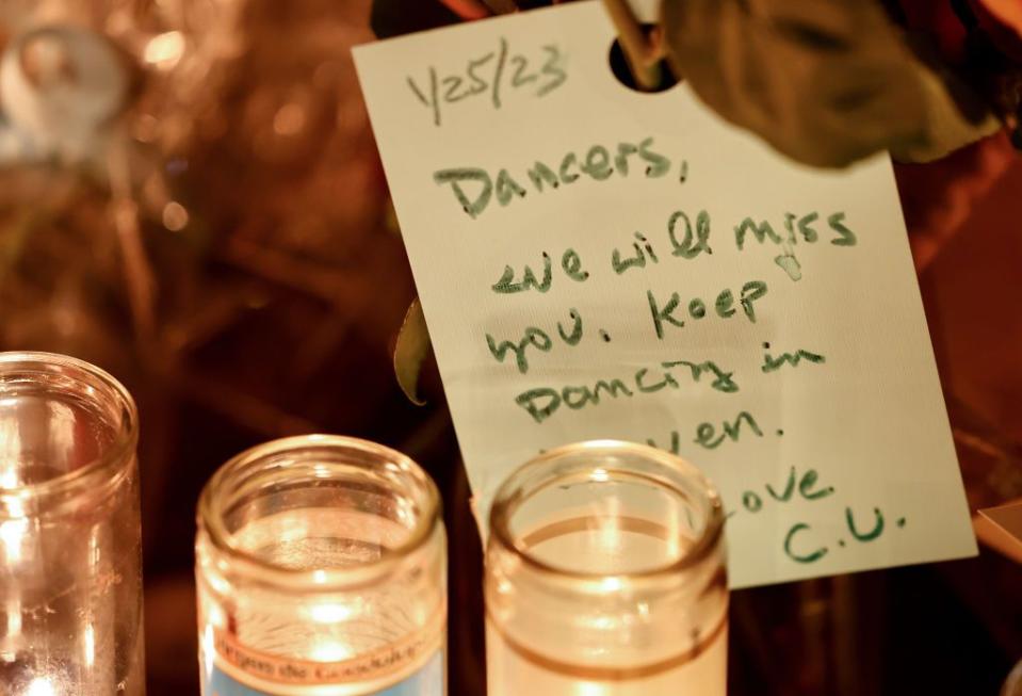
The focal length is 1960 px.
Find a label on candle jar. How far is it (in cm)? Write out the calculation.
Position in the image: (341, 674)
Opposite edges: (207, 674), (441, 669)
Apparent span = √((441 - 207)² + (674 - 669)²) = 234 px
True span ≈ 5.7 cm
Depth = focal length × true span / apparent span = 1960 × 5.7 / 234 = 47.7 cm
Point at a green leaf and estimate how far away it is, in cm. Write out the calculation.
Position in the image: (411, 352)
Opposite edges: (409, 400), (416, 297)
Apparent span = √((416 - 409)² + (400 - 297)²) = 103 px
True span ≈ 3.0 cm
Depth = focal length × true span / apparent span = 1960 × 3.0 / 103 = 57.1 cm
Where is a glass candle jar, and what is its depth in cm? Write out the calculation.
Position in the image: (606, 577)
Opposite edges: (604, 440), (609, 694)
Apparent span = √((609 - 604)² + (694 - 440)²) = 254 px
True span ≈ 6.2 cm
Depth = focal length × true span / apparent span = 1960 × 6.2 / 254 = 47.8 cm
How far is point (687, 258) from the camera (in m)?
0.56
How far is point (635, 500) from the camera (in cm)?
51.8
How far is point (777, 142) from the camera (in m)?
0.55
